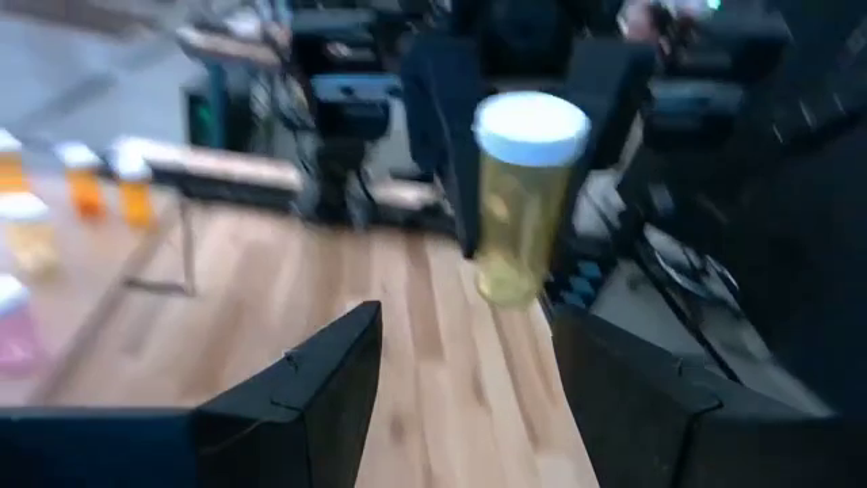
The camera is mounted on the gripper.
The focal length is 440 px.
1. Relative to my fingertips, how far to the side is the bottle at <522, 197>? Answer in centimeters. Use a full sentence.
The lateral shift required before the jaws line up with the bottle at <522, 197> is 1.3 centimeters to the right.
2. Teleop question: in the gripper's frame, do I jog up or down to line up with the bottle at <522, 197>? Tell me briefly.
Go up.
